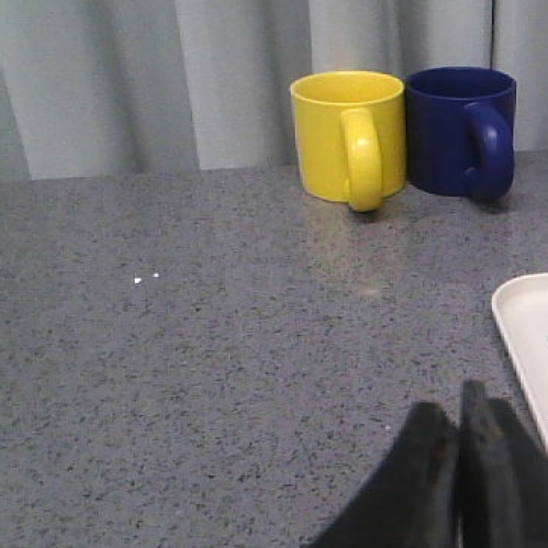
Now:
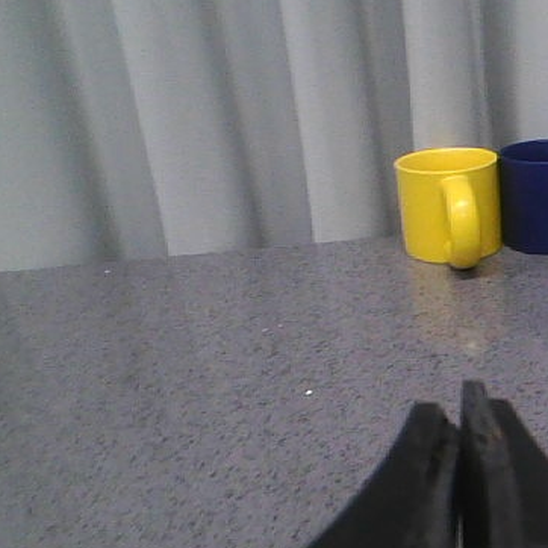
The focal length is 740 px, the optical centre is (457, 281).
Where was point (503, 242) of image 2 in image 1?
[407, 180]
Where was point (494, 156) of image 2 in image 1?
[400, 86]
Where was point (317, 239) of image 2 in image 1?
[202, 166]
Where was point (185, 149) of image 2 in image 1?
[42, 57]
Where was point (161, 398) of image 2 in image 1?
[13, 367]
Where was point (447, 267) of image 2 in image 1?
[346, 207]
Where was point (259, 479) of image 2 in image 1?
[123, 473]
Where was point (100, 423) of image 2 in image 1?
out of view
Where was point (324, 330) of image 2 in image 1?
[206, 283]
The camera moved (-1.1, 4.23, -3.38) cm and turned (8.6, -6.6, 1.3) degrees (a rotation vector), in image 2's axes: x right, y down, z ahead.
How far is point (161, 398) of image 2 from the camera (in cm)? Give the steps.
Match in image 1: (13, 367)
Lens distortion: too large to triangulate
Depth ≈ 45.2 cm
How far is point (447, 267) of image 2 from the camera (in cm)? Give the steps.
Match in image 1: (346, 207)
Lens distortion: small
Without the rotation = (346, 207) rotated by (-8.6, 6.6, -1.3) degrees = (432, 320)
Shift in y = 320 − 267 = 53 px
Pixels from centre = 320 − 281 = 39 px
Depth = (focal length × move down − pixels from centre × move ahead) ÷ shift = (740 × 4.23 − 39 × (-3.38)) ÷ 53 = (3130.2 − (-131.82)) ÷ 53 = 3262.02 ÷ 53 = 61.5 cm
